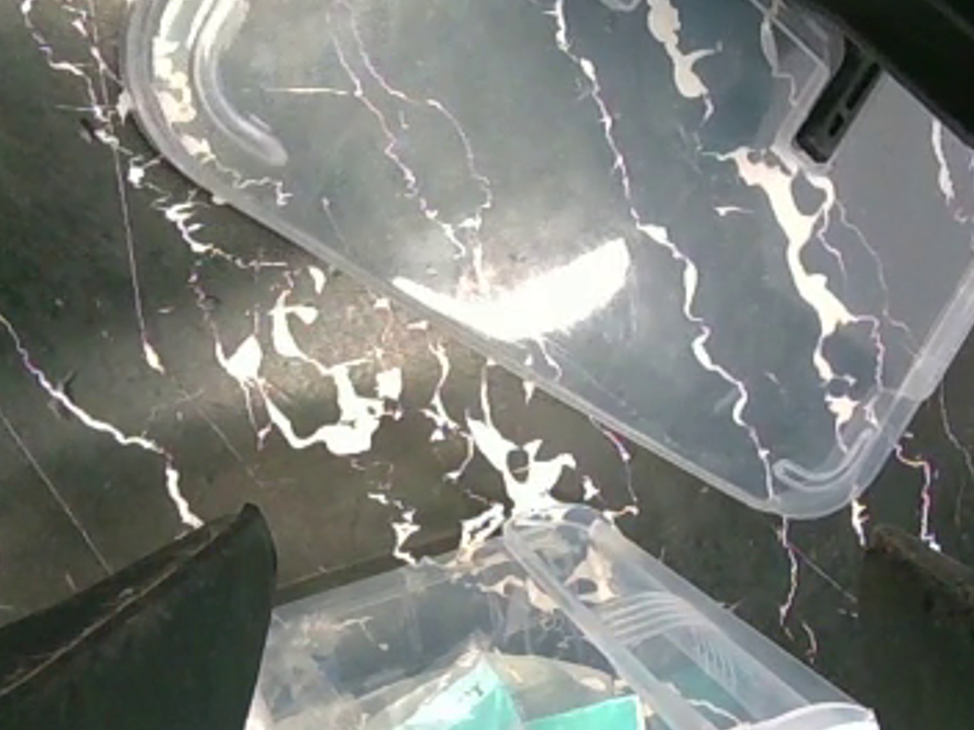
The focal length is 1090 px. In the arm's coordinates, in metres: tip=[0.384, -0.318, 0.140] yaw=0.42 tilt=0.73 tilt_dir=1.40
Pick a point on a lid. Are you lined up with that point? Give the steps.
Lid: pixel (380, 51)
Where the gripper would land if lowered straight down: (338, 356)
Error right in the image ≈ 0.013 m
Error up in the image ≈ 0.068 m
Image right, in the arm's axes = (cos(yaw), sin(yaw)) = (cos(0.42), sin(0.42)) = (0.913, 0.408)
Image up, in the arm's axes = (-sin(yaw), cos(yaw)) = (-0.408, 0.913)
Move = error right * image right + error up * image up = 0.013 * (0.913, 0.408) + 0.068 * (-0.408, 0.913) = (-0.016, 0.067) m
Target = tip + move = (0.384, -0.318) + (-0.016, 0.067) = (0.368, -0.251) m
Distance to move = sqrt((-0.016)^2 + 0.067^2) = 0.069 m
Lined up (within 0.02 m)? 0.069 >= 0.02, so no
